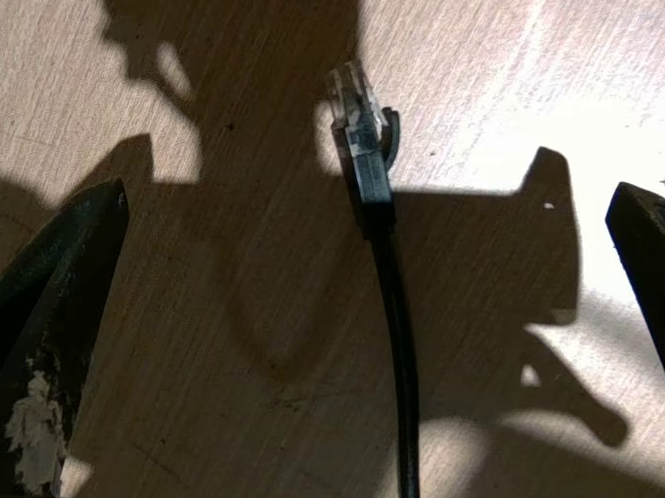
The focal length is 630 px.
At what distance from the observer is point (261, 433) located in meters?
0.18

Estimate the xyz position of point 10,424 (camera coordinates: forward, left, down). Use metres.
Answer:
(0.069, 0.036, 0.019)

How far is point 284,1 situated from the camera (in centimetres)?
15.4

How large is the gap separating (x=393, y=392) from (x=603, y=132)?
0.281 feet

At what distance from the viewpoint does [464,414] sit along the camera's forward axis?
0.17 m

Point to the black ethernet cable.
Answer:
(397, 326)

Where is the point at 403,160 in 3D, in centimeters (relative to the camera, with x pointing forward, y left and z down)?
(16.1, -1.8, -2.3)

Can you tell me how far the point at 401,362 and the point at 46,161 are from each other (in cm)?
10.9

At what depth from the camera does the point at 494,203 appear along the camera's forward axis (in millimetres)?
161

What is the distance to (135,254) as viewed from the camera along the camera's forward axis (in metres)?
0.17

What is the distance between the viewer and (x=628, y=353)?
0.17 meters

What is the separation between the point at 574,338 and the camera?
0.17 metres

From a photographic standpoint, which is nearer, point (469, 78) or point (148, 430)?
point (469, 78)

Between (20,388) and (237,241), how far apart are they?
9.9 cm

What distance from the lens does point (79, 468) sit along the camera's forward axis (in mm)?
191

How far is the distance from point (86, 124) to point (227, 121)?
0.125 feet
